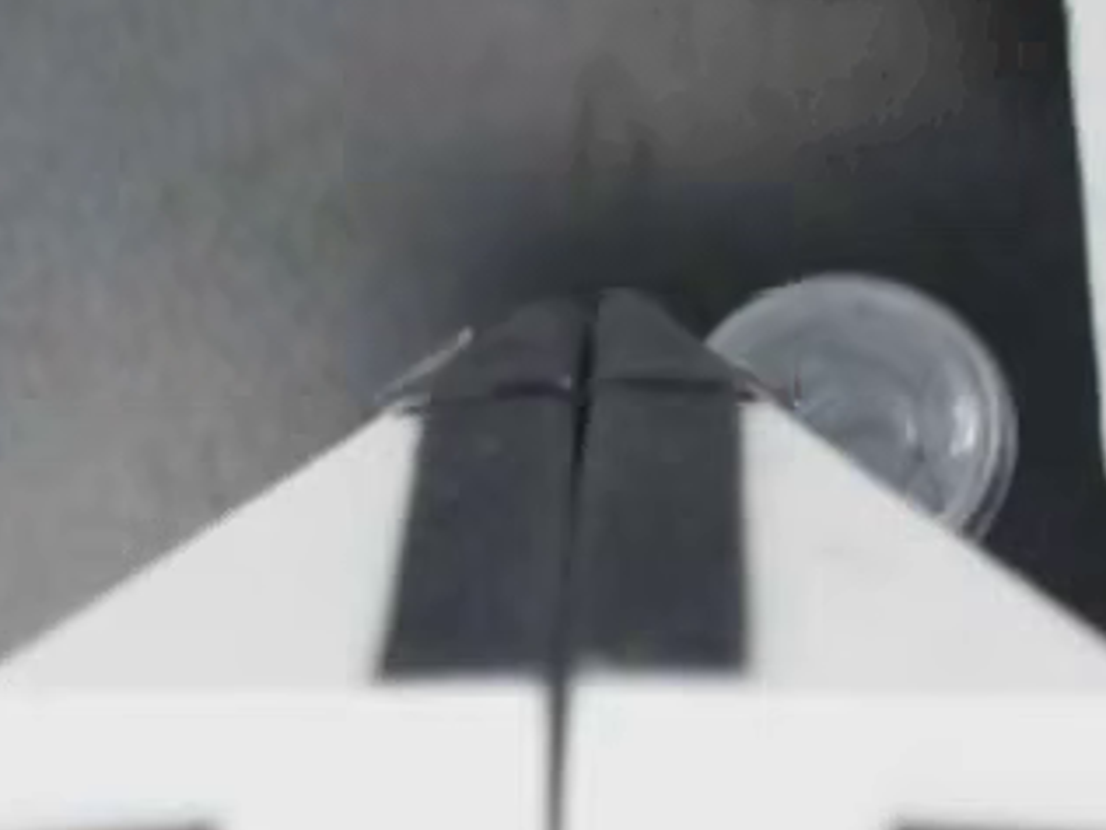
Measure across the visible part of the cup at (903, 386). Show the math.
Real size ≈ 4.6 cm
Edge pixels: (771, 287), (1014, 470)
Apparent size = √((1014 - 771)² + (470 - 287)²) = 304 px
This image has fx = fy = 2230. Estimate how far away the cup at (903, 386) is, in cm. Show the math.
Depth = focal length × real size / apparent size = 2230 × 4.6 / 304 = 33.7 cm
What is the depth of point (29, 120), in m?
0.378
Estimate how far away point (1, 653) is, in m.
0.341
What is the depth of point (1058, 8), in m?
0.346
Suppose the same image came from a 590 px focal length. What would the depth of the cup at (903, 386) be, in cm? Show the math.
Depth = focal length × real size / apparent size = 590 × 4.6 / 304 = 8.9 cm
